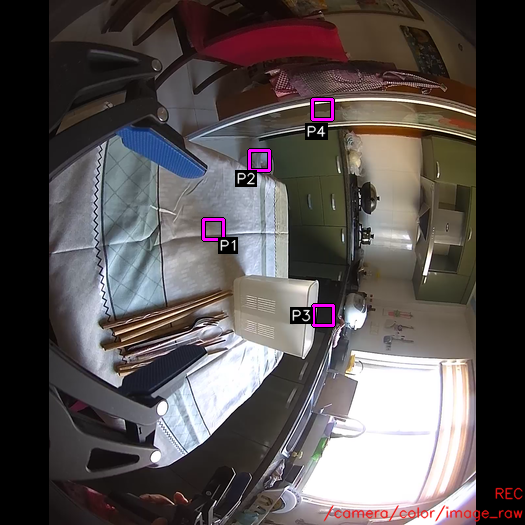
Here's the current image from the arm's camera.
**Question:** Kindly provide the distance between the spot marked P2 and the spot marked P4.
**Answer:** Around 69.8 centimetres

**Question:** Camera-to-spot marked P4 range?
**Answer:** Around 78.7 centimetres

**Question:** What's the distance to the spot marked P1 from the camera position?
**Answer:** Around 34.1 centimetres

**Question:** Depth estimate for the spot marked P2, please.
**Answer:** Around 140.0 centimetres

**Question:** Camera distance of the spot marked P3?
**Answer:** Around 136.0 centimetres

